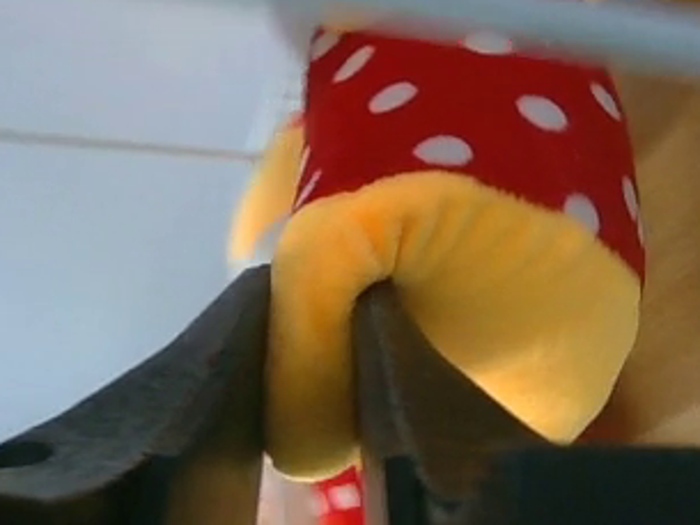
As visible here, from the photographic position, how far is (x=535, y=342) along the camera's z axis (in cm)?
14.8

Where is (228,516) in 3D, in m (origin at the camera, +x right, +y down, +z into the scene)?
(-0.012, 0.026, 0.094)

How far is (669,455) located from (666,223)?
224 mm

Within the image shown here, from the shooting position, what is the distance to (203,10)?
379mm

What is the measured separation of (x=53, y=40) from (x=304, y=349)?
304 millimetres

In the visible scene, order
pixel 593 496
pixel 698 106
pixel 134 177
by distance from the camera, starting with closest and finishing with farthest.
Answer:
pixel 593 496 → pixel 698 106 → pixel 134 177

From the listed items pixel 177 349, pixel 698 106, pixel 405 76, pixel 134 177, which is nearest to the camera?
pixel 177 349

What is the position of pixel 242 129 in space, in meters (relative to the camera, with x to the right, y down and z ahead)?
(-0.056, -0.070, 0.467)

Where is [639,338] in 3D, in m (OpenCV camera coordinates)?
(0.081, 0.021, 0.257)

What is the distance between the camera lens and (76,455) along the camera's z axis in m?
0.08

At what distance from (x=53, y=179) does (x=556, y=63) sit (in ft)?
1.22

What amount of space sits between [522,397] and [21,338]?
548mm

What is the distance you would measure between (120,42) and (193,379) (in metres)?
0.33

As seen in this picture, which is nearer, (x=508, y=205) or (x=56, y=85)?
(x=508, y=205)

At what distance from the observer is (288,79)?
430mm

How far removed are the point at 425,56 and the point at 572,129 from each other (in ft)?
0.10

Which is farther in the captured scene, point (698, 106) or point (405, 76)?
point (698, 106)

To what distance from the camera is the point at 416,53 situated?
0.16m

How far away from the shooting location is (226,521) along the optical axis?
92mm

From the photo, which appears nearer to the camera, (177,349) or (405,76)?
(177,349)

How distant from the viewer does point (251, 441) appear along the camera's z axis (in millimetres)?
112

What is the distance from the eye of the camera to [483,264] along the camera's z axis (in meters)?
0.14

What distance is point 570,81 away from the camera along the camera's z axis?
0.526ft
